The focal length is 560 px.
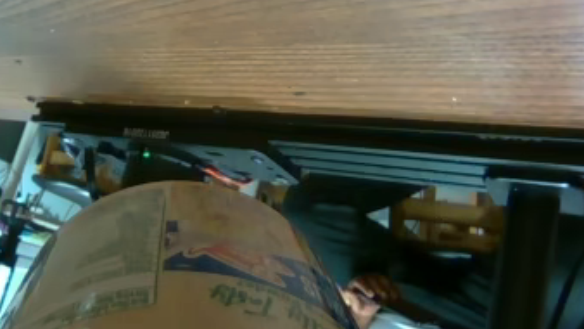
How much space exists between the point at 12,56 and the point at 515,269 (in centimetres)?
35.1

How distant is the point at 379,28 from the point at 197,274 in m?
0.184

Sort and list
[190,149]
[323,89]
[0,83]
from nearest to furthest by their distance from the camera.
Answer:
1. [323,89]
2. [190,149]
3. [0,83]

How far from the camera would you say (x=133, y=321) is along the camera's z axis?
70 mm

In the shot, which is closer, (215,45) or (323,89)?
(215,45)

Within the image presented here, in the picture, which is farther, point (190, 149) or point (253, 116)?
point (190, 149)

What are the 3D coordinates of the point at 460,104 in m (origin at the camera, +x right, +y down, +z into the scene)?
(0.080, -0.029, 0.293)

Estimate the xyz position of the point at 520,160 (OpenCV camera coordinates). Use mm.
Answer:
(113, -2, 306)

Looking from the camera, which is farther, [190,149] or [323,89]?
[190,149]

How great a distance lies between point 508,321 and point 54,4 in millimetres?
294

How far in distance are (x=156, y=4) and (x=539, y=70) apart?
168 mm

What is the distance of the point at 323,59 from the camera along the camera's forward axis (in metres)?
0.280

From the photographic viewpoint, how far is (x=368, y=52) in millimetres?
265

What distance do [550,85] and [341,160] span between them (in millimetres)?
146

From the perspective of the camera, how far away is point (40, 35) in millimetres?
333

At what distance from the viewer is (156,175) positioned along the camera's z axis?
17.09 inches

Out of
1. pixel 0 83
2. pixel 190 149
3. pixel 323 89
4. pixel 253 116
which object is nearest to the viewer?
pixel 323 89

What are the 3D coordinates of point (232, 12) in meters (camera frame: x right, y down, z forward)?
(-0.028, -0.069, 0.256)

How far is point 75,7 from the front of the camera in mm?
285

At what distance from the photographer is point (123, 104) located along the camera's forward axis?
1.405 feet

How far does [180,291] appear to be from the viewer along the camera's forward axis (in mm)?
75

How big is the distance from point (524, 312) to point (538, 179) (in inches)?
2.74

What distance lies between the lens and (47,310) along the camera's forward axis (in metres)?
0.077
